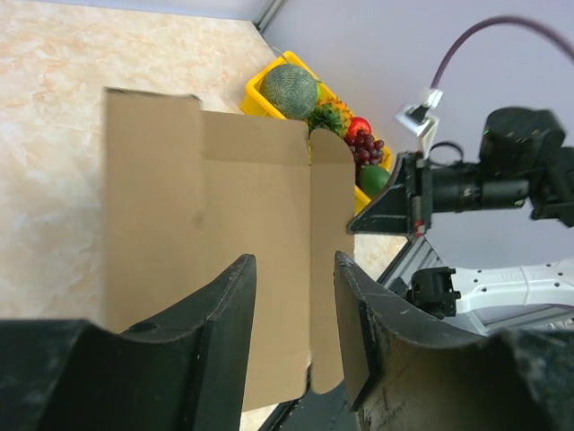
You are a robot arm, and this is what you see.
<question>Between the spot at [316, 119] and the spot at [48, 329], how far is it in centimeters? Roughly is fine.</question>
<answer>74</answer>
<question>Next, the distance between the spot at [73, 136] and the spot at [500, 54]. Measure in centimeters. Roughly is fine.</question>
<answer>79</answer>
<question>Camera-to-spot at [167, 63] range in centimeters? Roughly is fine.</question>
<answer>65</answer>
